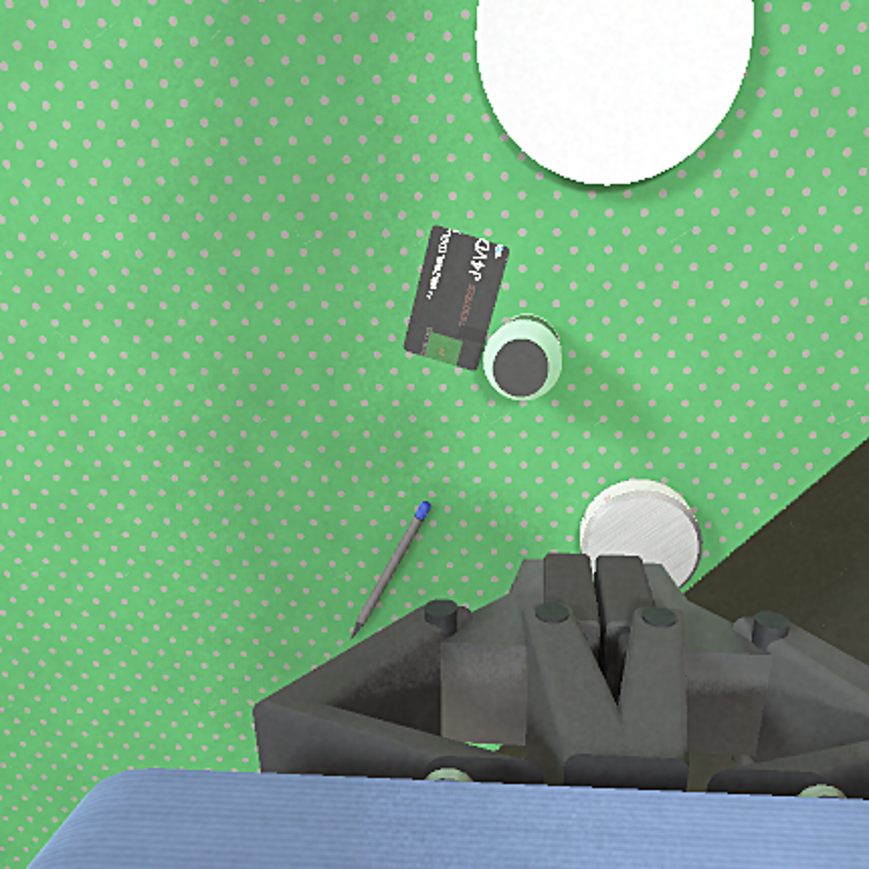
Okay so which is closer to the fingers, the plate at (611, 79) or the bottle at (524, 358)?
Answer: bottle
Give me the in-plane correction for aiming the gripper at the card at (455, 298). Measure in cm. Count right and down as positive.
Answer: (-6.8, -1.9)
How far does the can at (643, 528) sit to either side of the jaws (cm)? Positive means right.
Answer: 6.3
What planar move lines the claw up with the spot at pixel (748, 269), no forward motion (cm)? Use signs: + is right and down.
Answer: (12.8, -3.8)
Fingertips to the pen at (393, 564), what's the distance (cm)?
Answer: 41.5
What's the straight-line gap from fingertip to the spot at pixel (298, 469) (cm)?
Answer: 42.8
